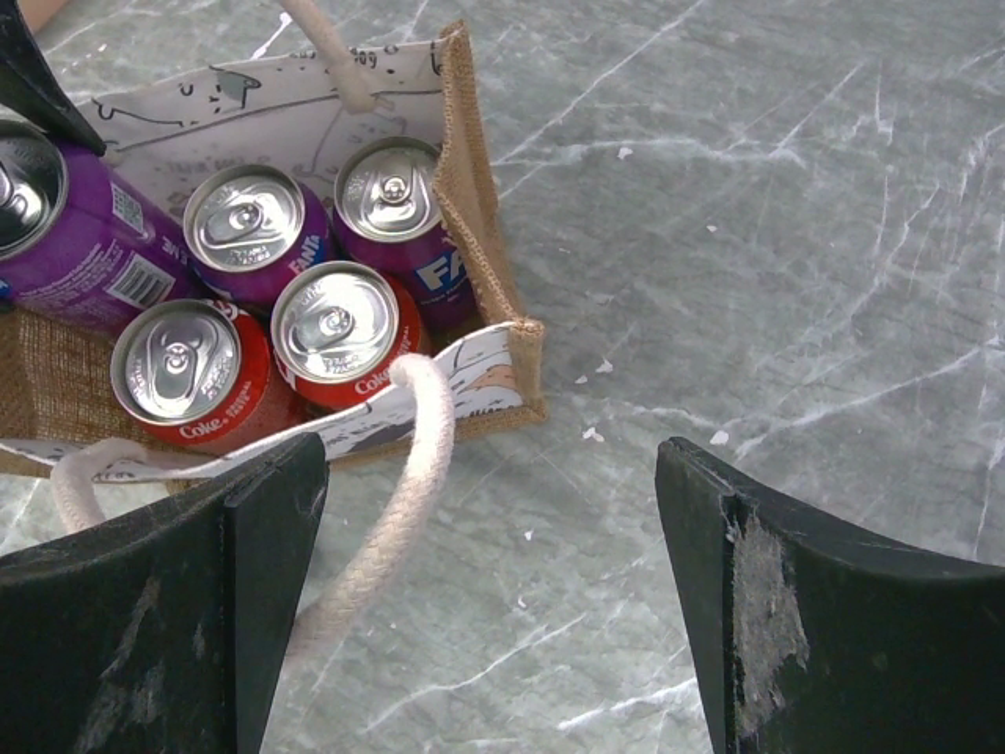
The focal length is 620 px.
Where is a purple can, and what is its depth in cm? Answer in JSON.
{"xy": [91, 255], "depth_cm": 22.6}
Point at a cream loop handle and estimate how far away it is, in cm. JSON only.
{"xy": [325, 621], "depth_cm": 12.7}
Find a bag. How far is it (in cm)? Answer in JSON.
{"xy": [274, 110], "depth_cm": 26.1}
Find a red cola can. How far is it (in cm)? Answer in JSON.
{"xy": [197, 377], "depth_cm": 25.2}
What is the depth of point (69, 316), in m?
0.24
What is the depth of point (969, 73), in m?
0.42
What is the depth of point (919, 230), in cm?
38.7
